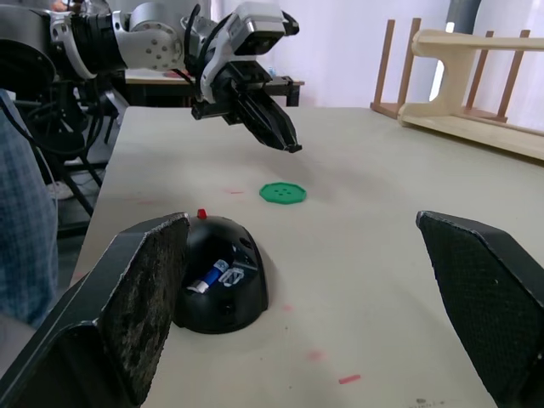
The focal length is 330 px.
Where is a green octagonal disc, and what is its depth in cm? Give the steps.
Position in the image: (282, 193)
Opposite edges: (261, 189), (305, 196)
Span in pixels = √((305 − 261)² + (196 − 189)²) = 45 px
Actual span ≈ 4.5 cm
Distance from the camera = focal length × actual span / span in pixels = 330 × 4.5 / 45 = 33.0 cm
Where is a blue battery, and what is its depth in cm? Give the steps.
Position in the image: (201, 285)
Opposite edges: (194, 291), (227, 262)
Span in pixels = √((227 − 194)² + (291 − 262)²) = 44 px
Actual span ≈ 2.5 cm
Distance from the camera = focal length × actual span / span in pixels = 330 × 2.5 / 44 = 18.8 cm
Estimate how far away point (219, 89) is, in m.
0.333
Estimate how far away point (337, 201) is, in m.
0.332
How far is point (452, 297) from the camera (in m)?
0.084
